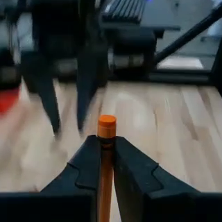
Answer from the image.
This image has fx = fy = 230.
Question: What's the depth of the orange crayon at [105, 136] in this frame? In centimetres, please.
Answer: 9.9

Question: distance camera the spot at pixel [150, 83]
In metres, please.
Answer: 0.665

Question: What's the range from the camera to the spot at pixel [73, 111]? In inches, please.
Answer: 21.8

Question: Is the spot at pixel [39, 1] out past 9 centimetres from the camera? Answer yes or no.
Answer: yes

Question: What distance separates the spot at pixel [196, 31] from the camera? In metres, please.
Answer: 0.567

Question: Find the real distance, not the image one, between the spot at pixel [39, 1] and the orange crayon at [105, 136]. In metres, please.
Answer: 0.147

